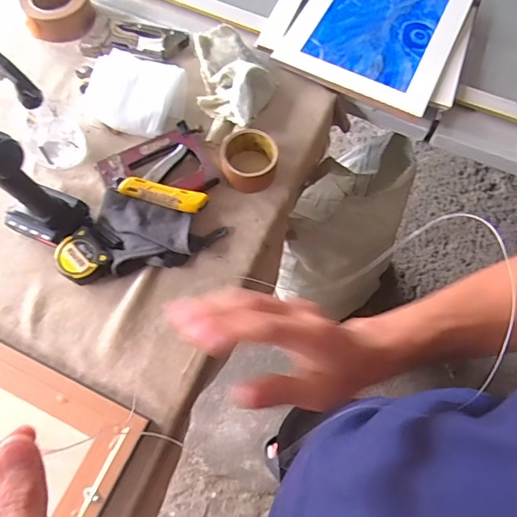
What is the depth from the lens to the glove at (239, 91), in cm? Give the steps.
Edge pixels: (218, 25), (218, 144)
Real span across the line of sight ~ 20.2 cm
Span in pixels = 144 - 25 = 119 px
Focal length ~ 440 px
Depth = focal length * real span / span in pixels = 440 * 20.2 / 119 = 74.7 cm
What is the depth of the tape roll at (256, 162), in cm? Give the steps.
Edge pixels: (248, 128), (248, 193)
Real span across the line of sight ~ 10.0 cm
Span in pixels = 193 - 128 = 65 px
Depth = focal length * real span / span in pixels = 440 * 10.0 / 65 = 67.7 cm
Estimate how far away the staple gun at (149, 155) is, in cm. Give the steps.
Edge pixels: (102, 181), (202, 131)
Real span across the line of sight ~ 17.4 cm
Span in pixels = sqrt((202 - 102)**2 + (181 - 131)**2) = 112 px
Depth = focal length * real span / span in pixels = 440 * 17.4 / 112 = 68.4 cm
